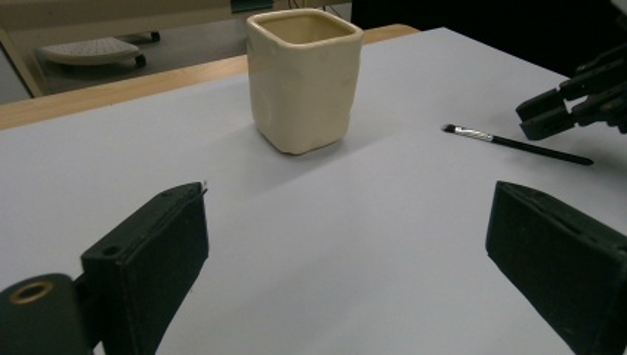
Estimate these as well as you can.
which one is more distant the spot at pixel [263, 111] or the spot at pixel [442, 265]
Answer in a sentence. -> In this photo, of the spot at pixel [263, 111] and the spot at pixel [442, 265], the more distant one is the spot at pixel [263, 111].
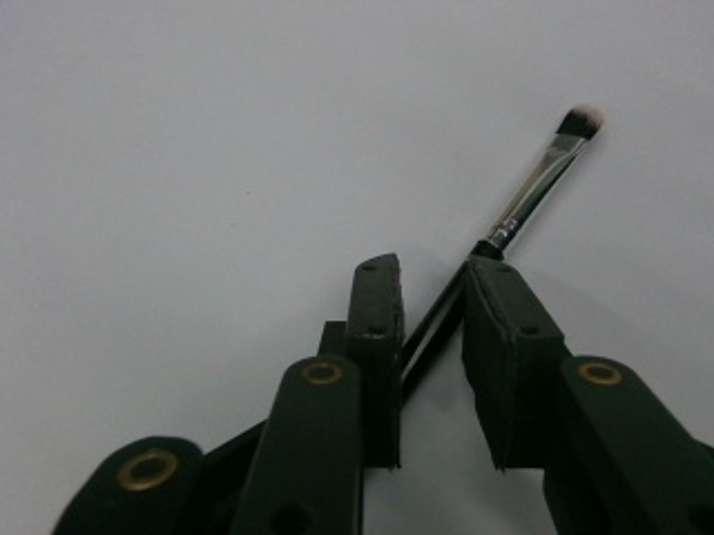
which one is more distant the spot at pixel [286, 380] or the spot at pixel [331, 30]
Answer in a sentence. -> In this photo, of the spot at pixel [286, 380] and the spot at pixel [331, 30], the more distant one is the spot at pixel [331, 30].
